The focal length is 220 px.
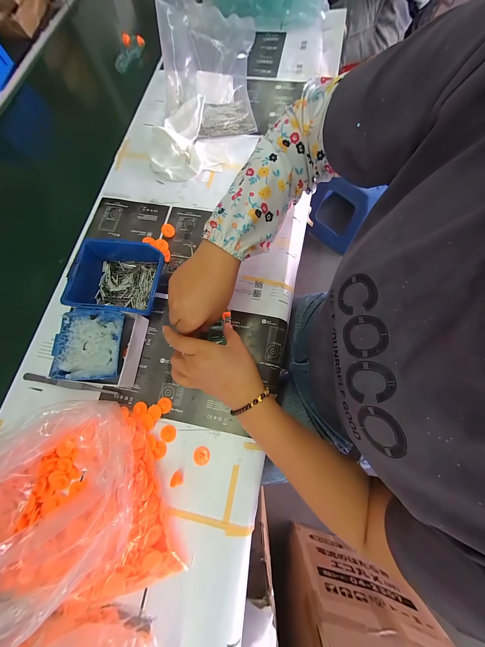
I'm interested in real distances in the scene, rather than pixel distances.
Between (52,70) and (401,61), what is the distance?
105.9 centimetres

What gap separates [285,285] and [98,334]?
311 millimetres

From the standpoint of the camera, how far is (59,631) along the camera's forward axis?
0.228 m

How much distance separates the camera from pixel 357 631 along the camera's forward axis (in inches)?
19.50

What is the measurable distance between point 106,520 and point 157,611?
0.131 m

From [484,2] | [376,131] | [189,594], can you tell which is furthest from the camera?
[189,594]

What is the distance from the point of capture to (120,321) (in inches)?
13.20

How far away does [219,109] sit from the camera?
492mm

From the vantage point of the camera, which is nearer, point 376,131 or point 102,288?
point 376,131

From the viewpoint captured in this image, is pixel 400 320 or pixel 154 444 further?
pixel 154 444

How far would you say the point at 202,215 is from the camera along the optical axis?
0.419m

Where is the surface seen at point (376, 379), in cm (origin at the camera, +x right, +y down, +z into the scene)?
(11.3, 4.7, 18.4)

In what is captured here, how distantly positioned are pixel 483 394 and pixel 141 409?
35.6cm

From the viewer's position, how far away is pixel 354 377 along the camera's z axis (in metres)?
0.199

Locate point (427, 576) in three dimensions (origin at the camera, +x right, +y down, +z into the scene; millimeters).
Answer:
(147, 201, 173)

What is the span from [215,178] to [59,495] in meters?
0.579

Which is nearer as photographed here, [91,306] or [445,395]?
[445,395]

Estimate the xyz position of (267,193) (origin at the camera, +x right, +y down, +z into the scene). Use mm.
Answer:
(29, -149, 251)

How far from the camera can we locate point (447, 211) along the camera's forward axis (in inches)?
5.73

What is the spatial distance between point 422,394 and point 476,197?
129 mm

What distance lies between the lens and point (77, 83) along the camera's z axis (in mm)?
746

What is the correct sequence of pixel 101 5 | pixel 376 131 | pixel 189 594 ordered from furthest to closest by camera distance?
pixel 101 5
pixel 189 594
pixel 376 131

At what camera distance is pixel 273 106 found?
19.42 inches
